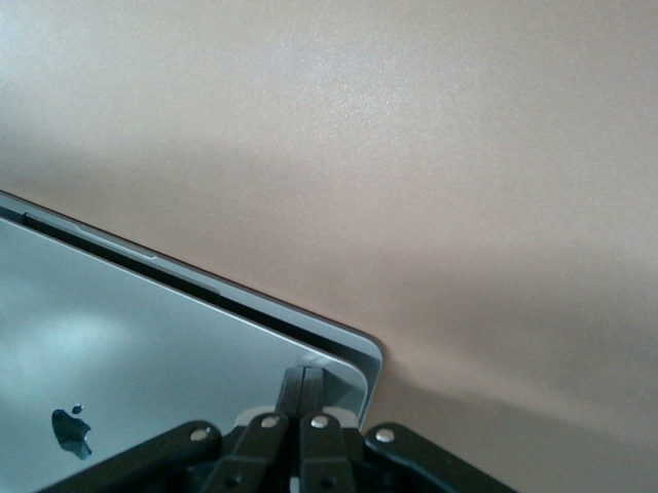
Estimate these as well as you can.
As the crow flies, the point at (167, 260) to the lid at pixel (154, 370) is 2 inches.
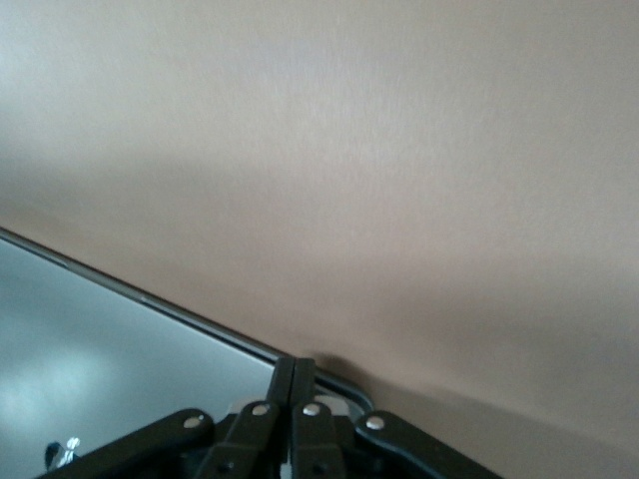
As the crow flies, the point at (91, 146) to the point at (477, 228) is 8 inches.
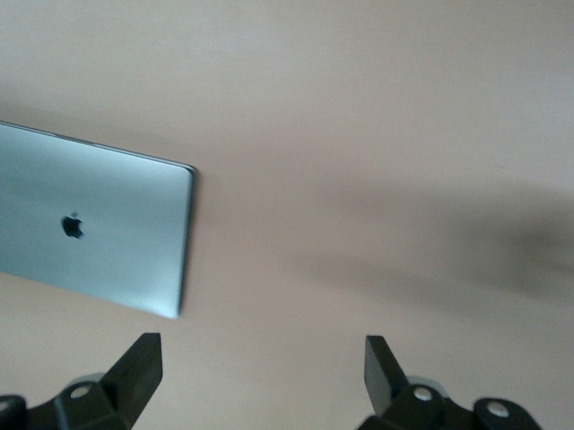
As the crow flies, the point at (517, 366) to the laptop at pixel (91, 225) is 22 inches.
